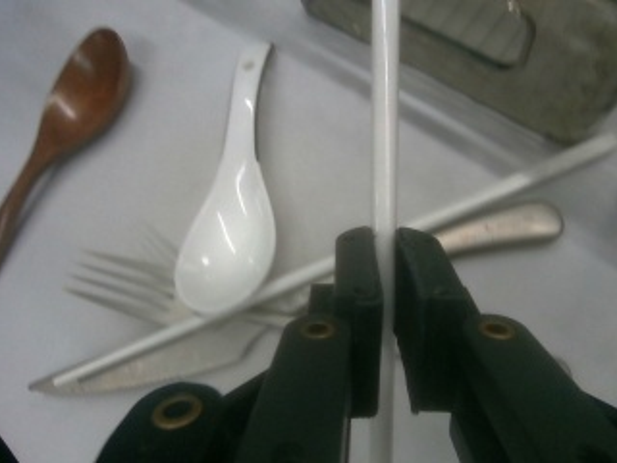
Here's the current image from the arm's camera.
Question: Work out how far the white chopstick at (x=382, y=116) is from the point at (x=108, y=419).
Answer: approximately 17.6 centimetres

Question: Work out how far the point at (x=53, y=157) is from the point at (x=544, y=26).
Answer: approximately 22.1 centimetres

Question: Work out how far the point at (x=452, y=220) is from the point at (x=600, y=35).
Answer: approximately 8.2 centimetres

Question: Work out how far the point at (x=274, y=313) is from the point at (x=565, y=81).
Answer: approximately 13.5 centimetres

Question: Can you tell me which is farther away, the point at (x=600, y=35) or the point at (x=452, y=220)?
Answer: the point at (x=452, y=220)

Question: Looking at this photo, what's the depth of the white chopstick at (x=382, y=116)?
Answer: approximately 8.9 centimetres

